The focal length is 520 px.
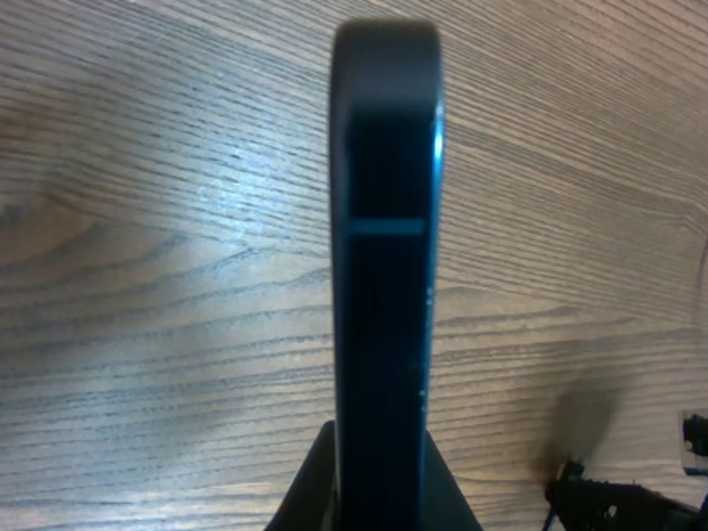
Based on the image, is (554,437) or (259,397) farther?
(554,437)

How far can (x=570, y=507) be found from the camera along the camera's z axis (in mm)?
350

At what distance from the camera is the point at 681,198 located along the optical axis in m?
0.40

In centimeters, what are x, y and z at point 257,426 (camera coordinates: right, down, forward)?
(-4.9, 8.2, 26.7)

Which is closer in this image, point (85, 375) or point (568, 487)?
point (85, 375)

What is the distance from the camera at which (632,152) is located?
14.48 inches

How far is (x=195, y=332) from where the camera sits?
24.7cm

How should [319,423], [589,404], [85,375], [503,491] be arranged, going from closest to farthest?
[85,375]
[319,423]
[503,491]
[589,404]

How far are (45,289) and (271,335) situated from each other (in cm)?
9.9

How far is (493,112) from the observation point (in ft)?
1.00

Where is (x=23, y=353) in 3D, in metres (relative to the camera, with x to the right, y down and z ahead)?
(-0.134, 0.036, 0.218)

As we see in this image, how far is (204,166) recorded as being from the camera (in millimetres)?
239

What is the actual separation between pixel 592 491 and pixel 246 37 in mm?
347

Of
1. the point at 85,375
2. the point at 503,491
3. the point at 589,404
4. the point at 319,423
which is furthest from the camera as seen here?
the point at 589,404

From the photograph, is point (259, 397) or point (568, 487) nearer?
point (259, 397)

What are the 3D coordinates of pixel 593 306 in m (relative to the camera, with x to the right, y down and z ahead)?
(0.178, 0.031, 0.372)

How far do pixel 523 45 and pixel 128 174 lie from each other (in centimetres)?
23.7

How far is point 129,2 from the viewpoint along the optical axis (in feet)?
0.71

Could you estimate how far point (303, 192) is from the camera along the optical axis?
26.1cm

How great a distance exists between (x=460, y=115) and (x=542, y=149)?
0.229 ft

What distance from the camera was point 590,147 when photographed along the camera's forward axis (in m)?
0.35

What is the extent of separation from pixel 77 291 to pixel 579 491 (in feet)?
1.10

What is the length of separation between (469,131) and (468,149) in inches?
0.40
